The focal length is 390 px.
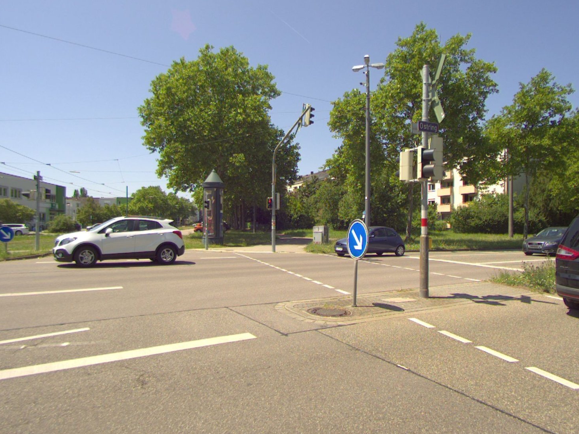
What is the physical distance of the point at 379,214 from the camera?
158 ft

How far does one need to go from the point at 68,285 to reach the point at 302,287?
487cm

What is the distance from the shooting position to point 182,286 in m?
8.07

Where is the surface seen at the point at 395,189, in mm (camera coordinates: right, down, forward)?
(11852, -2995, 44349)

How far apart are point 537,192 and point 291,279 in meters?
55.0

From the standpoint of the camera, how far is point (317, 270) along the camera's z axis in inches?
431

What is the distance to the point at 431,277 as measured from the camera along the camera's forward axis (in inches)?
375

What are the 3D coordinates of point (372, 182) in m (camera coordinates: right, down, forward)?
(10.30, -4.13, 49.33)

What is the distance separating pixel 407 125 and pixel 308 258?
24.8 ft

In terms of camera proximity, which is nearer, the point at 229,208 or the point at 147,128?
the point at 147,128

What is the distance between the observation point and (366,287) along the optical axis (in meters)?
8.11

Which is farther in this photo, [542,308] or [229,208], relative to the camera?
[229,208]

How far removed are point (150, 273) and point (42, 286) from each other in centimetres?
275

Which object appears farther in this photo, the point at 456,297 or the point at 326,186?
the point at 326,186

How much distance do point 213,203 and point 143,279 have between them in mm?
19377

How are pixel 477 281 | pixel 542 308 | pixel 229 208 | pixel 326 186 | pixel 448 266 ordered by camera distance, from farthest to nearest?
1. pixel 229 208
2. pixel 326 186
3. pixel 448 266
4. pixel 477 281
5. pixel 542 308

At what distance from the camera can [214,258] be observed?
14256mm

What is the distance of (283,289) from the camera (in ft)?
25.6

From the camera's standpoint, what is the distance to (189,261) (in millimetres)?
13206

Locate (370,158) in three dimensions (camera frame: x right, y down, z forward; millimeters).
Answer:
(5472, -3801, 26650)

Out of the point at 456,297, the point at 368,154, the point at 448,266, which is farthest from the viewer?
the point at 368,154

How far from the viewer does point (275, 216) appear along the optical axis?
63560 millimetres

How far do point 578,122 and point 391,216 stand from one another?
23.3 meters
